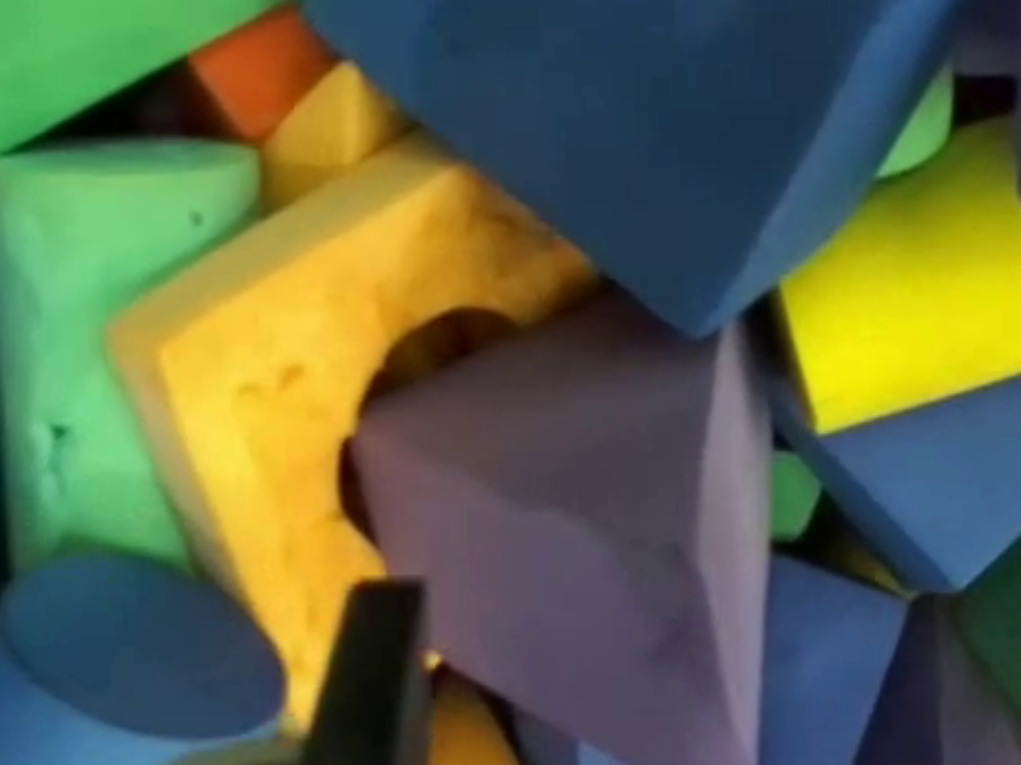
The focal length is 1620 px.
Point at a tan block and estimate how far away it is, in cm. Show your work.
Pixel: (268, 361)
Opposite edges: (194, 534), (445, 160)
Span in the image = √((445 - 194)² + (534 - 160)²) = 450 px
Real span ≈ 6.0 cm
Depth = focal length · real span / span in the image = 1620 · 6.0 / 450 = 21.6 cm
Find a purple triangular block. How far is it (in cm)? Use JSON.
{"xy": [577, 525], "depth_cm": 18.6}
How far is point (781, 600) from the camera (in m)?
0.307
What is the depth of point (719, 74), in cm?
18.9
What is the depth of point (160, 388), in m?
0.203
